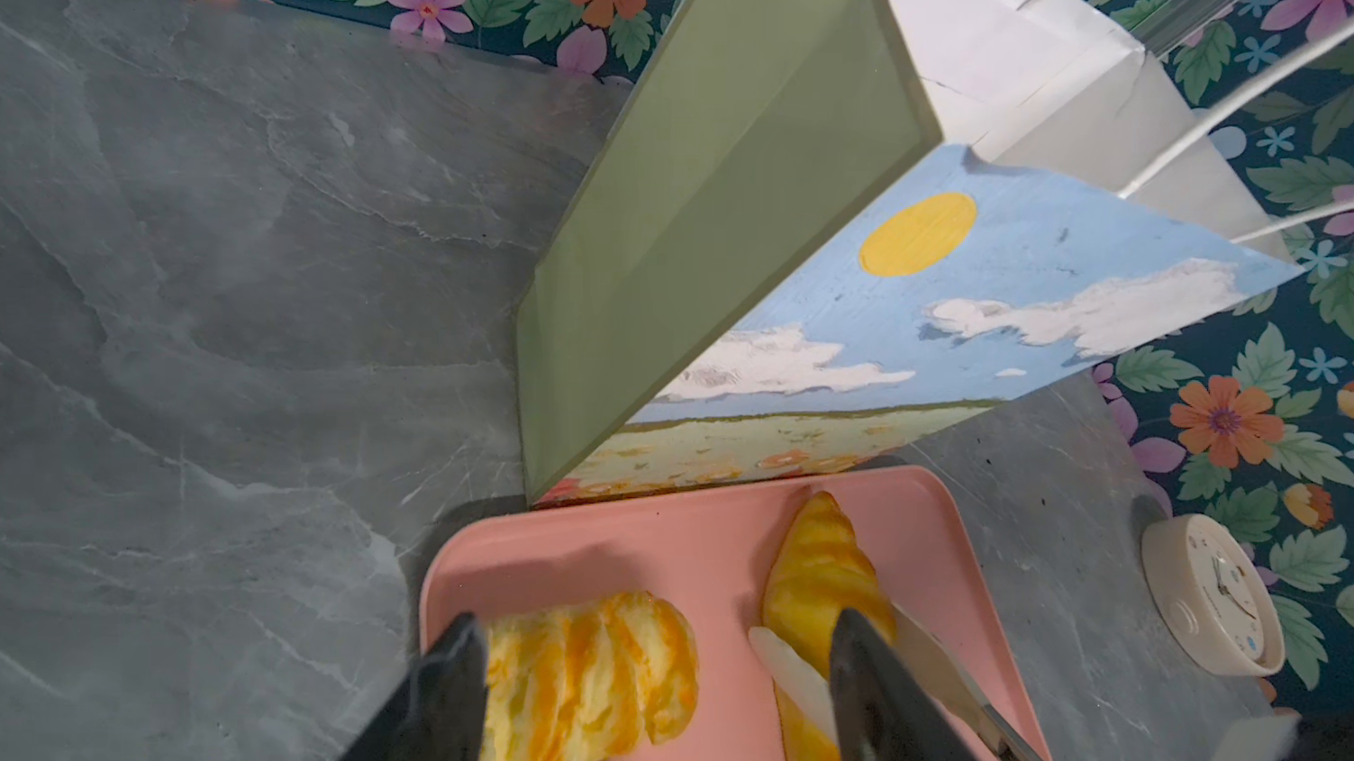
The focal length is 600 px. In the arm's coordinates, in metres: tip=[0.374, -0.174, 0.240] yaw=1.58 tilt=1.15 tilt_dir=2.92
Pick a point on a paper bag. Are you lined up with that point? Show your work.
Paper bag: pixel (956, 276)
Going straight down, the gripper lands at: (408, 728)
Error right in the image: about 0.091 m
Error up in the image: about 0.091 m
Image right, in the arm's axes = (cos(yaw), sin(yaw)) = (cos(1.58), sin(1.58)) = (-0.009, 1.000)
Image up, in the arm's axes = (-sin(yaw), cos(yaw)) = (-1.000, -0.009)
Move = error right * image right + error up * image up = 0.091 * (-0.009, 1.000) + 0.091 * (-1.000, -0.009) = (-0.092, 0.090) m
Target = tip + move = (0.374, -0.174) + (-0.092, 0.090) = (0.282, -0.084) m
Distance to move = sqrt((-0.092)^2 + 0.090^2) = 0.129 m
Lined up (within 0.02 m)? 0.129 >= 0.02, so no
